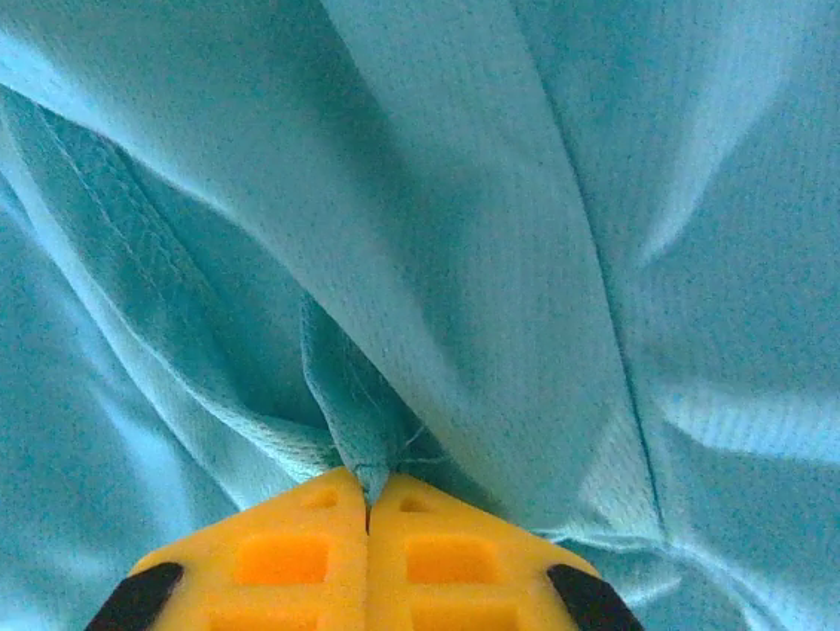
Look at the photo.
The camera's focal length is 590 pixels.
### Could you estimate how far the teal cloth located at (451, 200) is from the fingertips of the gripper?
50 mm.

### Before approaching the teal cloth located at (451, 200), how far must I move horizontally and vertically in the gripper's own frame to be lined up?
Right 11 mm, then up 47 mm.

